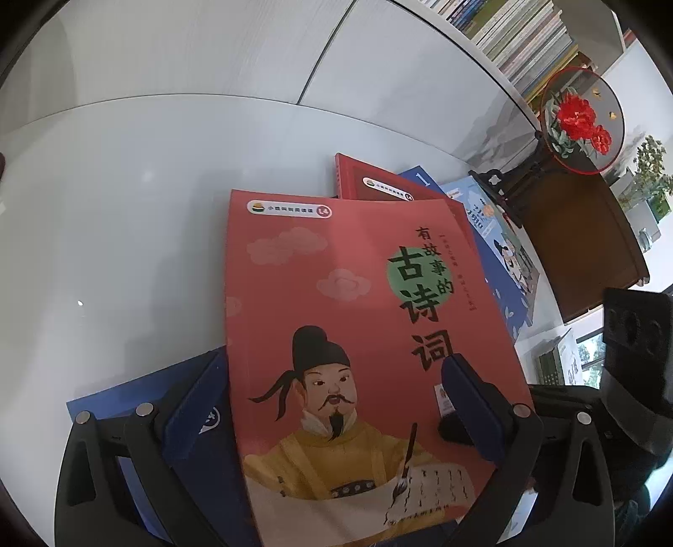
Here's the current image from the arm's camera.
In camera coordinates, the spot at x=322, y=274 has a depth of 0.136 metres.
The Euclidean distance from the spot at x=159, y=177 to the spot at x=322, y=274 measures 0.124 metres.
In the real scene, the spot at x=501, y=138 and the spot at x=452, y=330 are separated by 0.463 metres, point to point.
